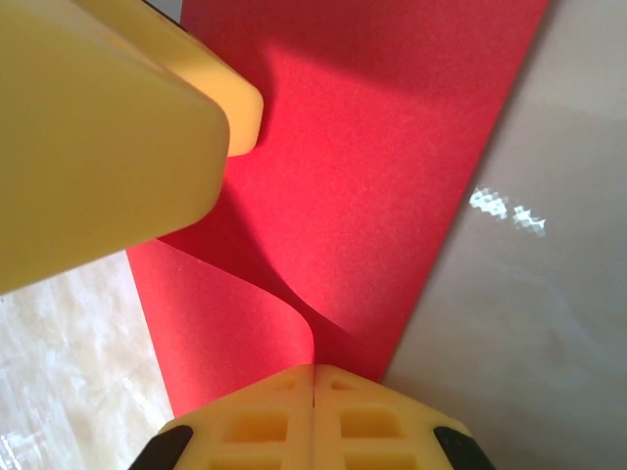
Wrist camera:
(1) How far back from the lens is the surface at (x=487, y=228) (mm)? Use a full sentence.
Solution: In this image, the depth of the surface at (x=487, y=228) is roughly 70 mm.
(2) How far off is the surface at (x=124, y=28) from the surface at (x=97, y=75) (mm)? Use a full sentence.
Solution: The surface at (x=97, y=75) and the surface at (x=124, y=28) are 39 mm apart.
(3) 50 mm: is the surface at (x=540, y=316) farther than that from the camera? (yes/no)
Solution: yes
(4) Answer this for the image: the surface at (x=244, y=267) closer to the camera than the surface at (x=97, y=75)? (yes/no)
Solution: no
